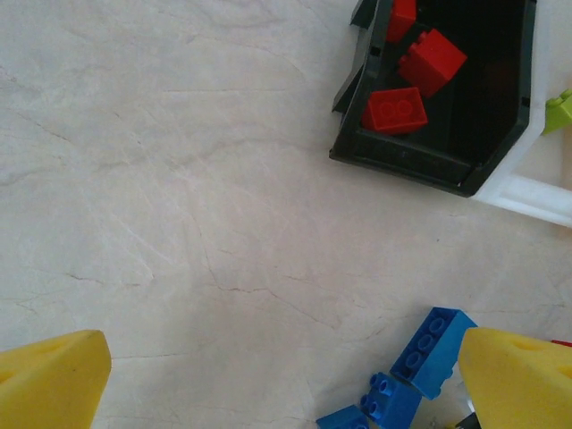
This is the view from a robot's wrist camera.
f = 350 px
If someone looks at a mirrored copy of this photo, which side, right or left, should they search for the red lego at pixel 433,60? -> left
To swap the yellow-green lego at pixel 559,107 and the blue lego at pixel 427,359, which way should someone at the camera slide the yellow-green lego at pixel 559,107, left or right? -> left
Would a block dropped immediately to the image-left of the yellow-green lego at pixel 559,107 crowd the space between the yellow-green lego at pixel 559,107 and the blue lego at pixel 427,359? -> yes
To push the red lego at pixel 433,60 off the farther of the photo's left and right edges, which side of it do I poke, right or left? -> right
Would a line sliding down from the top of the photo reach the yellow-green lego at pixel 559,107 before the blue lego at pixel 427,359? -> yes
